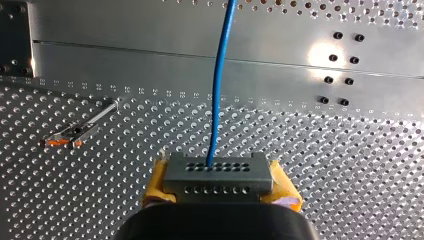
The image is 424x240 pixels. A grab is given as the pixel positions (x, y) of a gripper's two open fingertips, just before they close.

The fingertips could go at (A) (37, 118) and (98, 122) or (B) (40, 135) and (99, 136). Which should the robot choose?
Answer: B

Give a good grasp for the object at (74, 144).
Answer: [[68, 120], [70, 148]]

